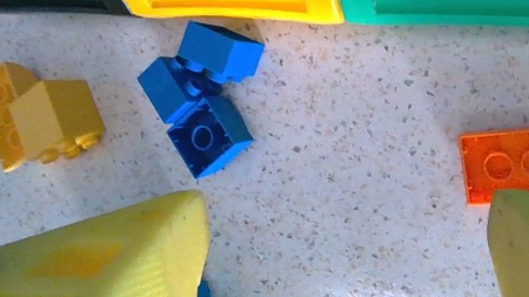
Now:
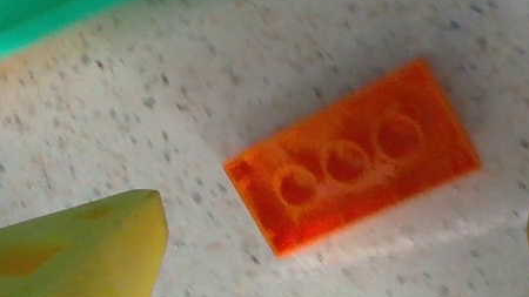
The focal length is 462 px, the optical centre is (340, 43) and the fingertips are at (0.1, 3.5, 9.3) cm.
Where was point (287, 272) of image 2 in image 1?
[453, 223]
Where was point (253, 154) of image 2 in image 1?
[479, 137]
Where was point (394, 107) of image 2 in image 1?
out of view
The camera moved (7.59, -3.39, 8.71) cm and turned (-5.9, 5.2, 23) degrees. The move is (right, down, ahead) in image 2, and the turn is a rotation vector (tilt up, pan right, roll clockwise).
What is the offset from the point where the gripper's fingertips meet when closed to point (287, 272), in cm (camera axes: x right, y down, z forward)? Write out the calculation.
Same point in image 1: (453, 223)
Lens distortion: small
Corrected for the turn = (453, 223) rotated by (5.9, -5.2, -23) degrees = (457, 121)
Disparity in x = 457 - 287 = 170 px
Pixels from centre = 457 - 340 = 117 px
Depth = (focal length · move right - pixels from centre · move ahead) / disparity = (462 · 7.59 - 117 · 8.71) / 170 = (3506.58 - 1019.07) / 170 = 2487.51 / 170 = 14.6 cm
Right of the camera = (x - centre x) · depth / focal length = (287 - 340) · 14.6 / 462 = -1.7 cm
Down from the camera = (y - centre y) · depth / focal length = (272 - 43) · 14.6 / 462 = 7.2 cm
From the fingertips = (right, down, depth) - fingertips = (-1.7, 7.2, 14.6) - (0.1, 3.5, 9.3) = (-1.8, 3.7, 5.3) cm
Is that point where the fingertips would close? no
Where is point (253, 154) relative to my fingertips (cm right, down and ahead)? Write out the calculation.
Same point in image 1: (479, 137)
Lens distortion: small
Corrected for the turn = (479, 137) rotated by (5.9, -5.2, -23) degrees = (450, 37)
Disparity in x = 450 - 253 = 197 px
Pixels from centre = 450 - 340 = 110 px
Depth = (focal length · move right - pixels from centre · move ahead) / disparity = (462 · 7.59 - 110 · 8.71) / 197 = (3506.58 - 958.1) / 197 = 2548.48 / 197 = 12.9 cm
Right of the camera = (x - centre x) · depth / focal length = (253 - 340) · 12.9 / 462 = -2.4 cm
Down from the camera = (y - centre y) · depth / focal length = (154 - 43) · 12.9 / 462 = 3.1 cm
From the fingertips = (right, down, depth) - fingertips = (-2.4, 3.1, 12.9) - (0.1, 3.5, 9.3) = (-2.5, -0.4, 3.6) cm
Is that point where the fingertips would close? no
